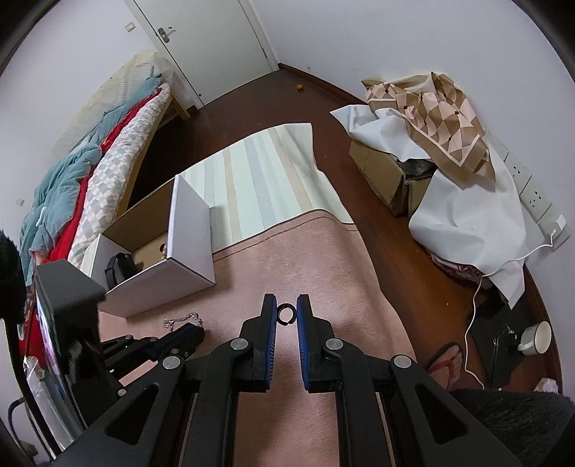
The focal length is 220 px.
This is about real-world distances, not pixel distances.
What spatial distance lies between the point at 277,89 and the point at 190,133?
2.633ft

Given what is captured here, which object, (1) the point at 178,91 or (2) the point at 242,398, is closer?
(2) the point at 242,398

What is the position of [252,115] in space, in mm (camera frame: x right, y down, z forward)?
(-235, -888, 1342)

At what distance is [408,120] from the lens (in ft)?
1.79

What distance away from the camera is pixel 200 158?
1265 millimetres

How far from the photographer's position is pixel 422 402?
47mm

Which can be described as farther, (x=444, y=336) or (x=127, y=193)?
(x=127, y=193)

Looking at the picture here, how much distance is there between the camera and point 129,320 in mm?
248

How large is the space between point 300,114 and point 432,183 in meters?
0.96

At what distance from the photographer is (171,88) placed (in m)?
1.50

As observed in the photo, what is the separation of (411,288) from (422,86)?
61.5 centimetres

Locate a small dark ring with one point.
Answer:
[286, 314]

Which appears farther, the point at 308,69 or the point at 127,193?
the point at 308,69

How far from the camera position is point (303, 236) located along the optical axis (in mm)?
223

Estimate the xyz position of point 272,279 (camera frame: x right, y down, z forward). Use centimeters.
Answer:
(-1.3, 3.4, 21.2)

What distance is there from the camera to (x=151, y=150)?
1.73 metres

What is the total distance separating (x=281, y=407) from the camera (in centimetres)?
15.0

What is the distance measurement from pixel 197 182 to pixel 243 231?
0.512 feet
